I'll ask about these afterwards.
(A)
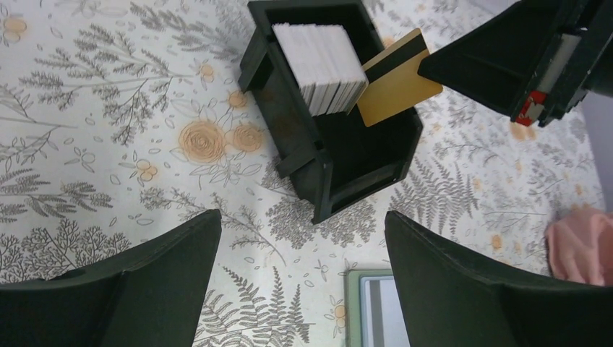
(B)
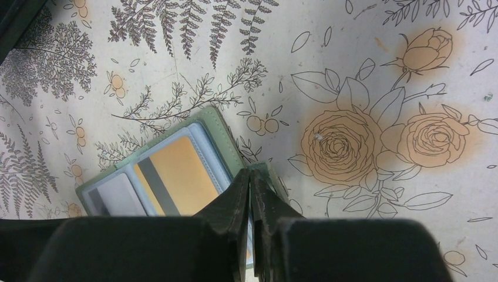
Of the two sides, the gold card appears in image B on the left.
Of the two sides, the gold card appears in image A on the right.
